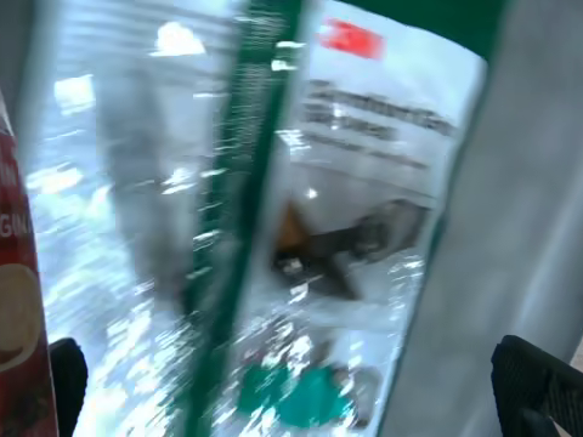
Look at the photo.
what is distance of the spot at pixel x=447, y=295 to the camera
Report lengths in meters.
About 0.146 m.

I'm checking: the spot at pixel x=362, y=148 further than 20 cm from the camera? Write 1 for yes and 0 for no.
0

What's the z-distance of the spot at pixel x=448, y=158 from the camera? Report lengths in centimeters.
Around 13.7 cm.

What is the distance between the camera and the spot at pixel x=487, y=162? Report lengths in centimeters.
The camera is 13.9 cm from the spot at pixel x=487, y=162.

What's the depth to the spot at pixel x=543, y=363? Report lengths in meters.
About 0.075 m from the camera.

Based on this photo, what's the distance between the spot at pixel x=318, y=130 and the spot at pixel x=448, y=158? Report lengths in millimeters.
Best guess: 48 mm.

